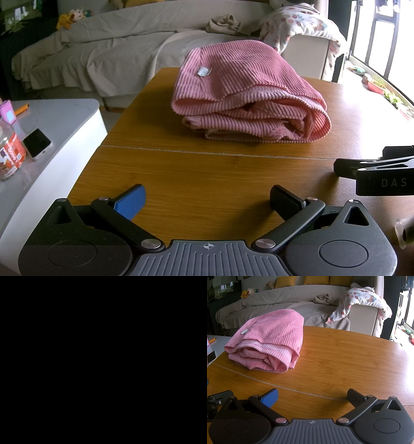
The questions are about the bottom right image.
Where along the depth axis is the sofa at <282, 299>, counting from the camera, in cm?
143 centimeters

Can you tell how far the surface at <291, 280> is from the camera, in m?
1.34 meters

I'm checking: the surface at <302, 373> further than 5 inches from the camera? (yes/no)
Yes

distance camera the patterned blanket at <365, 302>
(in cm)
58 centimeters

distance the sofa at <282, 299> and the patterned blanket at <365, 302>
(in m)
1.30 meters

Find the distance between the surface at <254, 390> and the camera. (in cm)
16 centimeters

